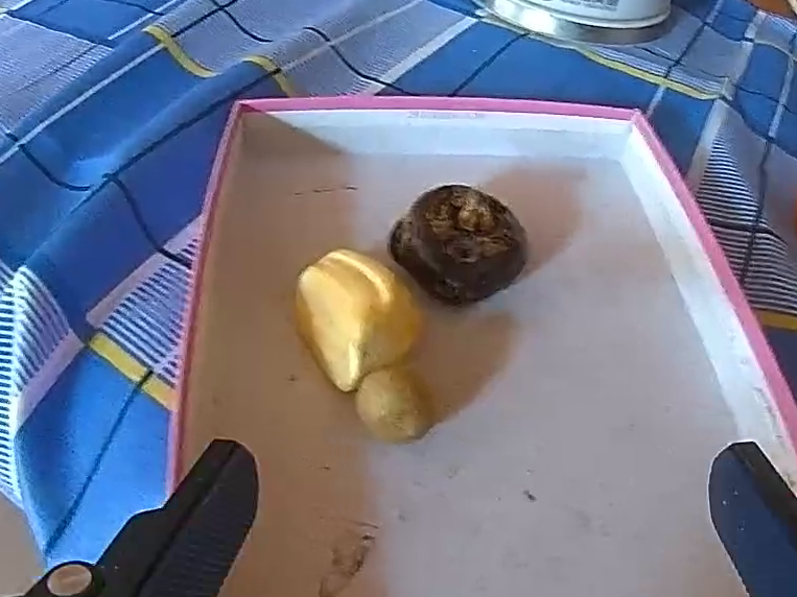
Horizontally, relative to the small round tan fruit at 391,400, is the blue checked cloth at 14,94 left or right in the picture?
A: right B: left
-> B
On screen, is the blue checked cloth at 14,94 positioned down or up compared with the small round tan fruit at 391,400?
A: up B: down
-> A
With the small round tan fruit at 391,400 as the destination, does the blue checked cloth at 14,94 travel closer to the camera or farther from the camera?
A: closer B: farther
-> A
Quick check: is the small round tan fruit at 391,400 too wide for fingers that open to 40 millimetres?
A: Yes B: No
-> B
